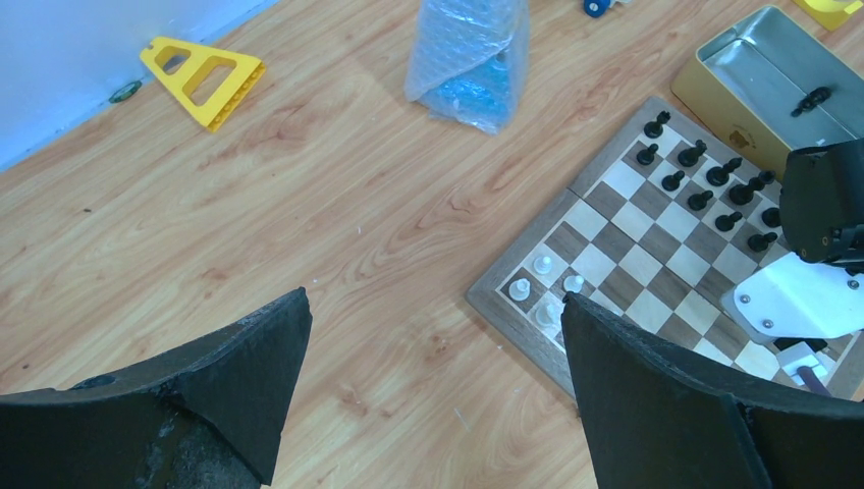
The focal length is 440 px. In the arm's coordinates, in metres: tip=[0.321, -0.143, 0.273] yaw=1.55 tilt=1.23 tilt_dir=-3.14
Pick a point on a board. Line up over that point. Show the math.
Board: pixel (619, 231)
Going straight down, the gripper lands at: (453, 363)
Error right in the picture ≈ 0.154 m
Error up in the picture ≈ 0.115 m
Picture right, in the arm's axes = (cos(yaw), sin(yaw)) = (cos(1.55), sin(1.55)) = (0.021, 1.000)
Picture up, in the arm's axes = (-sin(yaw), cos(yaw)) = (-1.000, 0.021)
Move = error right · picture right + error up · picture up = 0.154 · (0.021, 1.000) + 0.115 · (-1.000, 0.021) = (-0.112, 0.156) m
Goal = tip + move = (0.321, -0.143) + (-0.112, 0.156) = (0.209, 0.013) m
Distance to move = √((-0.112)² + 0.156²) = 0.192 m
Lined up already (within 0.02 m)? 0.192 ≥ 0.02, so no
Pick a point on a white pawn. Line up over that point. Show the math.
White pawn: pixel (520, 287)
Going straight down, the gripper lands at: (453, 363)
Error right in the picture ≈ 0.059 m
Error up in the picture ≈ 0.062 m
Picture right, in the arm's axes = (cos(yaw), sin(yaw)) = (cos(1.55), sin(1.55)) = (0.021, 1.000)
Picture up, in the arm's axes = (-sin(yaw), cos(yaw)) = (-1.000, 0.021)
Move = error right · picture right + error up · picture up = 0.059 · (0.021, 1.000) + 0.062 · (-1.000, 0.021) = (-0.061, 0.060) m
Goal = tip + move = (0.321, -0.143) + (-0.061, 0.060) = (0.260, -0.083) m
Distance to move = √((-0.061)² + 0.060²) = 0.086 m
Lined up already (within 0.02 m)? 0.086 ≥ 0.02, so no
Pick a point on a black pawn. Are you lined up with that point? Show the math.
Black pawn: pixel (718, 173)
Going straight down, the gripper lands at: (453, 363)
Error right in the picture ≈ 0.251 m
Error up in the picture ≈ 0.170 m
Picture right, in the arm's axes = (cos(yaw), sin(yaw)) = (cos(1.55), sin(1.55)) = (0.021, 1.000)
Picture up, in the arm's axes = (-sin(yaw), cos(yaw)) = (-1.000, 0.021)
Move = error right · picture right + error up · picture up = 0.251 · (0.021, 1.000) + 0.170 · (-1.000, 0.021) = (-0.165, 0.255) m
Goal = tip + move = (0.321, -0.143) + (-0.165, 0.255) = (0.156, 0.112) m
Distance to move = √((-0.165)² + 0.255²) = 0.304 m
Lined up (within 0.02 m)? 0.304 ≥ 0.02, so no
